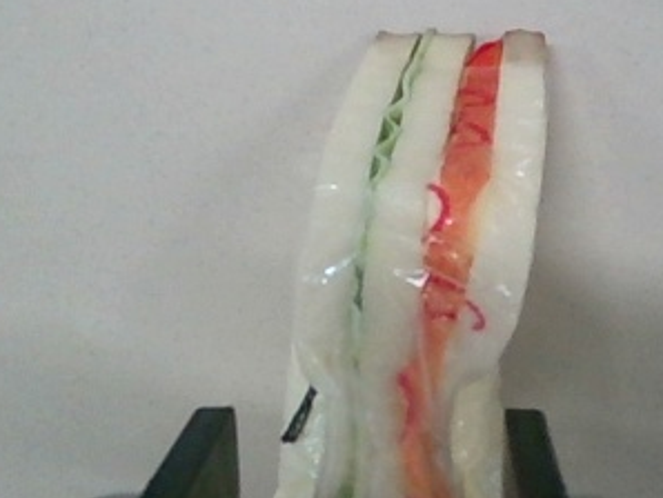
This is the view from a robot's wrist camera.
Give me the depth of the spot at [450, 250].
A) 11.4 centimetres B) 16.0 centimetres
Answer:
B
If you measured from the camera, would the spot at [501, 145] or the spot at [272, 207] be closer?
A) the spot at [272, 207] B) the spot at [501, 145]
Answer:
B
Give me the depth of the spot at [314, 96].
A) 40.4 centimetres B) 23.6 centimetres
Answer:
B
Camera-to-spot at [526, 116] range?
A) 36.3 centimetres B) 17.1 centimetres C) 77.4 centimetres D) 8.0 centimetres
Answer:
B
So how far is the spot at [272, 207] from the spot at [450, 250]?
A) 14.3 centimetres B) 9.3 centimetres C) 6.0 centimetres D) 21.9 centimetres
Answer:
B
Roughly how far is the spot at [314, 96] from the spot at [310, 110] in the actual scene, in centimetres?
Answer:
0.4 centimetres
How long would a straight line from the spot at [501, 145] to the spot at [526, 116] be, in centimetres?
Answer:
1.0 centimetres
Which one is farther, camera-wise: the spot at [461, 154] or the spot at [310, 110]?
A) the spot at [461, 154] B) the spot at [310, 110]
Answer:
B
